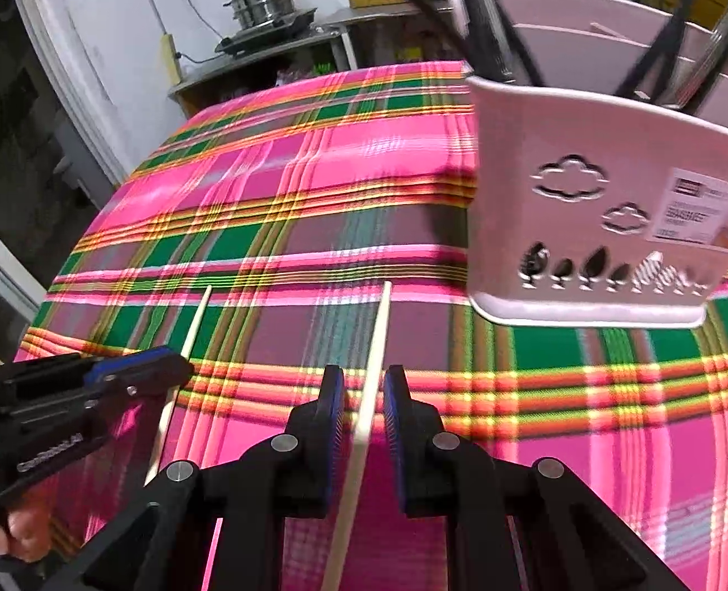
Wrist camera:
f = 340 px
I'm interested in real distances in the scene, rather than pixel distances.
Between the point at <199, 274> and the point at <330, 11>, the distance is 1542 mm.
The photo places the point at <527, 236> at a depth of 116 mm.
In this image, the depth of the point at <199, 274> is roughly 226 mm.
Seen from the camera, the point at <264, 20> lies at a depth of 935 mm.
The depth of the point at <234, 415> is 155 mm.
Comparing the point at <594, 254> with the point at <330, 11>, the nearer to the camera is the point at <594, 254>.
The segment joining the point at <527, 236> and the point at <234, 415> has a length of 155 mm.
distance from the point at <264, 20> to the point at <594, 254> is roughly 1387 mm
